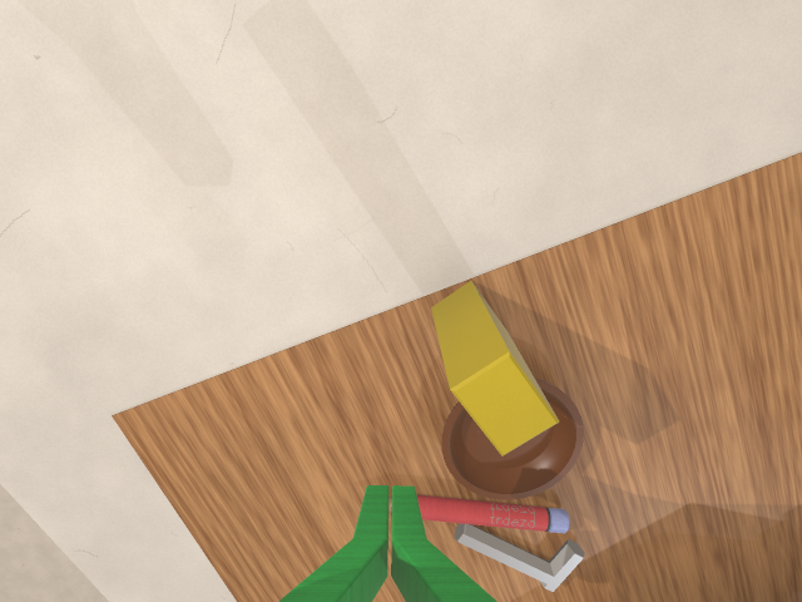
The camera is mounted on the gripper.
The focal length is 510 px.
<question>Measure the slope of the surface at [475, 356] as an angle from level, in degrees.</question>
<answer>90</answer>
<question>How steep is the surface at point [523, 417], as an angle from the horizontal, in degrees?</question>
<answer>0</answer>
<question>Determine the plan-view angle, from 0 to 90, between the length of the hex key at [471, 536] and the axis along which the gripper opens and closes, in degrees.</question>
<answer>30</answer>
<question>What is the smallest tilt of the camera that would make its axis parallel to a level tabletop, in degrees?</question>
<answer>71</answer>
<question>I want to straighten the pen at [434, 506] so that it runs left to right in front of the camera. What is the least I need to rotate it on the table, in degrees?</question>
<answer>8</answer>
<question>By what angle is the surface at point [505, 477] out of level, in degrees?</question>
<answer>43</answer>
